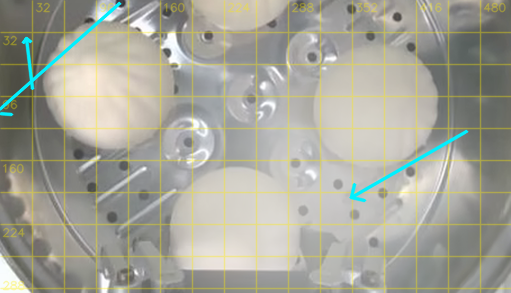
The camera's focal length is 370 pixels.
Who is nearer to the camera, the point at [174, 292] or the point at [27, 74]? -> point at [174, 292]
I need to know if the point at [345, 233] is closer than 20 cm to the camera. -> No.
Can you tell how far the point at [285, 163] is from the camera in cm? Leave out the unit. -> 24.7
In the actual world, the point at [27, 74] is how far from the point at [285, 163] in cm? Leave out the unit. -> 17.1
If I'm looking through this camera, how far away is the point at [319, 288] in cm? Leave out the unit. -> 15.3
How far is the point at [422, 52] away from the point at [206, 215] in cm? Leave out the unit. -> 17.8
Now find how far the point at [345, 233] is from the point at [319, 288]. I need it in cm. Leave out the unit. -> 12.4
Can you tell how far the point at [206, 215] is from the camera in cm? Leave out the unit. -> 22.4
